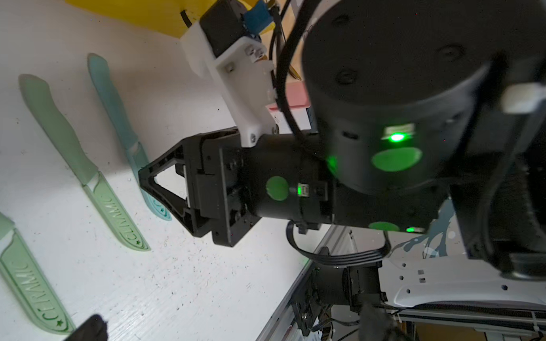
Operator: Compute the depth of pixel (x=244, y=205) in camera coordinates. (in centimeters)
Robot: It's roughly 16.8 centimeters from the lens.
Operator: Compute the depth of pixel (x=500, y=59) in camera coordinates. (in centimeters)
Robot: It's roughly 7.9 centimeters from the lens.
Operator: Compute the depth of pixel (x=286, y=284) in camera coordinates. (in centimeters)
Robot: It's roughly 47.0 centimeters from the lens.
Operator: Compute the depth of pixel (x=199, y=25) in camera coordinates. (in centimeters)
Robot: It's roughly 15.5 centimeters from the lens.
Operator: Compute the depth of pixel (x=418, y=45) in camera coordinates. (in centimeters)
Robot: It's roughly 8.5 centimeters from the lens.
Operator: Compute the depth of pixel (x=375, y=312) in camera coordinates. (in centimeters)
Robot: It's roughly 9.4 centimeters from the lens.
